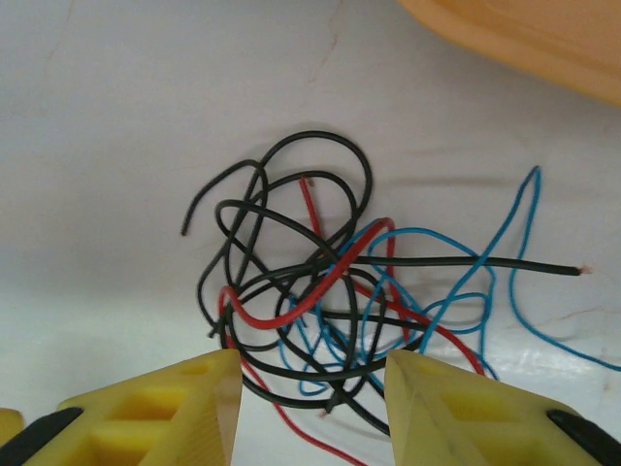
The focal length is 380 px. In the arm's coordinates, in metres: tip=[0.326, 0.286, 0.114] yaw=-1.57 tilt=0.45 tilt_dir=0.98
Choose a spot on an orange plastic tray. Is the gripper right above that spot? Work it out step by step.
Orange plastic tray: pixel (564, 41)
Spot straight below the gripper: (386, 266)
Gap right in the picture ~ 0.059 m
Gap up in the picture ~ 0.092 m
Picture right, in the arm's axes = (cos(yaw), sin(yaw)) = (cos(-1.57), sin(-1.57)) = (0.001, -1.000)
Picture up, in the arm's axes = (-sin(yaw), cos(yaw)) = (1.000, 0.001)
Move = gap right * picture right + gap up * picture up = 0.059 * (0.001, -1.000) + 0.092 * (1.000, 0.001) = (0.092, -0.059) m
New position = tip + move = (0.326, 0.286) + (0.092, -0.059) = (0.418, 0.227) m
Length of the move = sqrt(0.092**2 + (-0.059)**2) = 0.109 m
Lined up (within 0.02 m)? 0.109 >= 0.02, so no
